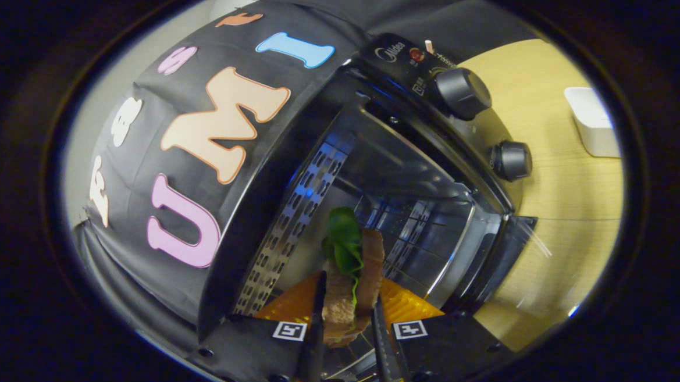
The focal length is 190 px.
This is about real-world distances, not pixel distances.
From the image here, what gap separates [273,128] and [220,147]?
16.7cm

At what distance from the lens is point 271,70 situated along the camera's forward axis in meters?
0.479

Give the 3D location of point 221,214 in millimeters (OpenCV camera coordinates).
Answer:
(-348, 74, 477)

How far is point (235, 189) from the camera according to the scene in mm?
484

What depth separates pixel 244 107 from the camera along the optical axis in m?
0.468

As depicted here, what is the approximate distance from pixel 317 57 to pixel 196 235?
78.6cm

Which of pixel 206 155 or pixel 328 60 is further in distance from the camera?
pixel 328 60

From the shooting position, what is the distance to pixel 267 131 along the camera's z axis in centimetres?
49.4

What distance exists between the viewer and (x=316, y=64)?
0.509 m

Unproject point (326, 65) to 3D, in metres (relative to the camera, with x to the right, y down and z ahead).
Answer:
(-0.052, -0.493, 0.517)

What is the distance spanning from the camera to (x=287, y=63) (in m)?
0.487

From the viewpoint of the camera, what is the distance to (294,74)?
497 mm

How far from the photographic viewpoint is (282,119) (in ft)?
1.647

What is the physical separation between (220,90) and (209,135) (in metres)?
0.181

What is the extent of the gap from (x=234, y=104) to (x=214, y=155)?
186 mm

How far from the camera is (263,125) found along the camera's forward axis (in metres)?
0.490

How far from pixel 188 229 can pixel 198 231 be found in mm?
42

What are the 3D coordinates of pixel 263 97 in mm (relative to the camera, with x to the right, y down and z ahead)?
(-236, -326, 481)

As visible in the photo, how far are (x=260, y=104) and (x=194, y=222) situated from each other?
17.99 inches
